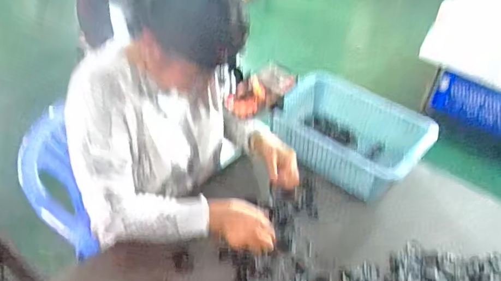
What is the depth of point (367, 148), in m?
1.061
